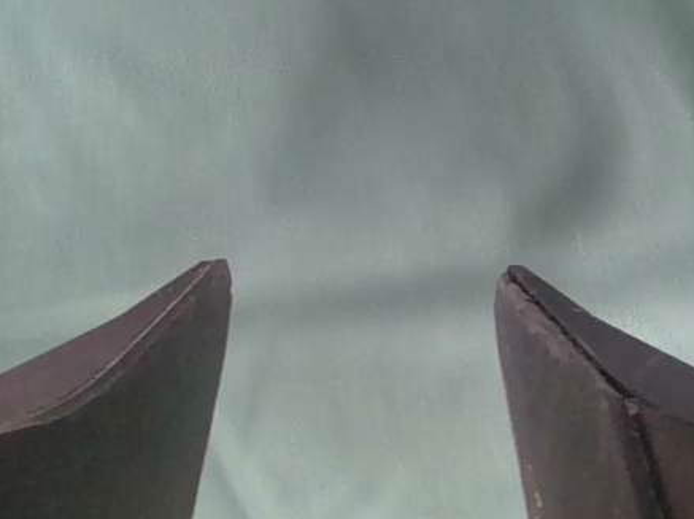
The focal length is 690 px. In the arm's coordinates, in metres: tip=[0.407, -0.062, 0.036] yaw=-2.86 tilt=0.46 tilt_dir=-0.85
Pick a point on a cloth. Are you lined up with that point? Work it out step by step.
Cloth: pixel (381, 57)
Where the gripper would land: (380, 222)
Offset right in the picture ≈ 0.001 m
Offset up in the picture ≈ 0.042 m
Picture right, in the arm's axes = (cos(yaw), sin(yaw)) = (cos(-2.86), sin(-2.86)) = (-0.961, -0.278)
Picture up, in the arm's axes = (-sin(yaw), cos(yaw)) = (0.278, -0.961)
Move = offset right · picture right + offset up · picture up = 0.001 · (-0.961, -0.278) + 0.042 · (0.278, -0.961) = (0.011, -0.041) m
New position = tip + move = (0.407, -0.062) + (0.011, -0.041) = (0.418, -0.103) m
Length of the move = √(0.011² + (-0.041)²) = 0.042 m
Lined up (within 0.02 m)? 0.042 ≥ 0.02, so no
